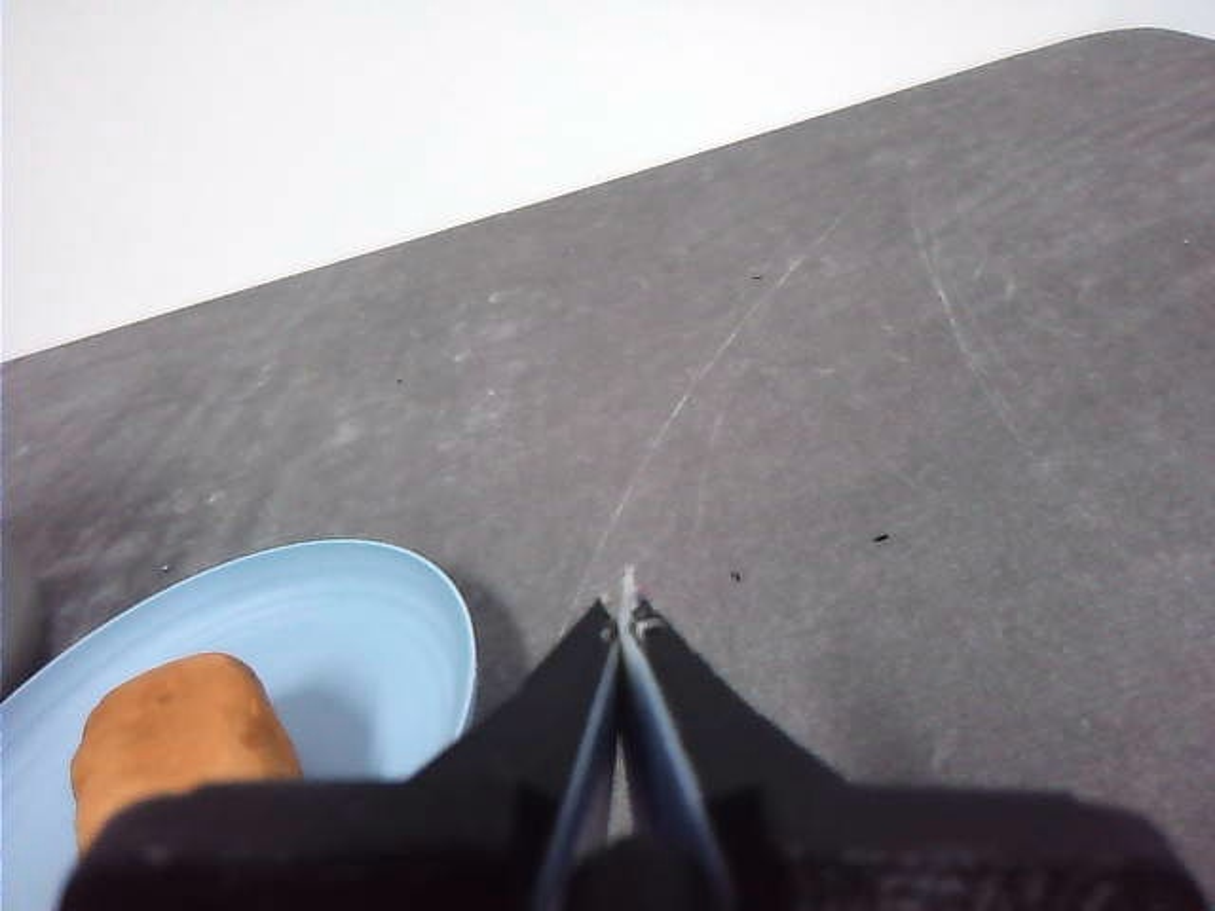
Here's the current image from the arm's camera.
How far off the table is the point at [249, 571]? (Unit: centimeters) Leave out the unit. 2.2
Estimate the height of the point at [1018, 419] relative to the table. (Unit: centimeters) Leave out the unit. 0.0
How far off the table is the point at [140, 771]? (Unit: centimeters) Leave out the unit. 6.0
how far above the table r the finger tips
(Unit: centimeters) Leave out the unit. 12.0
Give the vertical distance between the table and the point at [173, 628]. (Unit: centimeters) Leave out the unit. 1.5
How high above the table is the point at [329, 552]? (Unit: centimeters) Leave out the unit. 2.3
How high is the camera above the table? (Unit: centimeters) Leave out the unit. 21.4
